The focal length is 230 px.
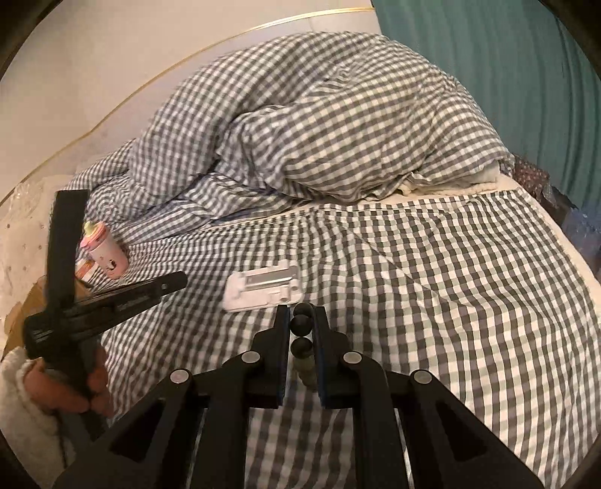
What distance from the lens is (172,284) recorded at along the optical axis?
204mm

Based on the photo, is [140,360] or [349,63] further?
[349,63]

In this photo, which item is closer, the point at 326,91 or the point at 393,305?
the point at 393,305

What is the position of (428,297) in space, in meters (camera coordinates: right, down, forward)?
(0.139, 0.050, 0.224)

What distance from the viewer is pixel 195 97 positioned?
31.4cm

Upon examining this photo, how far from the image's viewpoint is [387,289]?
0.246m

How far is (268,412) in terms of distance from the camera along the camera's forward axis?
7.26 inches

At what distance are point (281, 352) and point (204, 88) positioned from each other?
42.8 centimetres

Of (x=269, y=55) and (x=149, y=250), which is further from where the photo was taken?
(x=149, y=250)

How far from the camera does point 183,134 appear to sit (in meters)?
0.348

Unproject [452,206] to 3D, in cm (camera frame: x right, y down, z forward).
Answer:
(24.1, -7.3, 30.5)

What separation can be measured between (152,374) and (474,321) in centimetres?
39.6

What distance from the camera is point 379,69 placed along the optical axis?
0.928ft

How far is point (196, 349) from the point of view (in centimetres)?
25.8

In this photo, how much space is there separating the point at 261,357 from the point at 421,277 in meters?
0.230

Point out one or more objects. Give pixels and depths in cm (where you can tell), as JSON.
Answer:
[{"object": "pink cup", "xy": [107, 254], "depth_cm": 43.3}, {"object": "teal curtain", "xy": [507, 56]}, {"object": "bunched checked duvet", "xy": [338, 124], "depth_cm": 29.6}, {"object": "dark bead bracelet", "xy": [301, 325]}]

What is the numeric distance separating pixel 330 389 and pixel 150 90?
1663 mm

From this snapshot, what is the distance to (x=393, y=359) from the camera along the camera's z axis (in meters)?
0.192
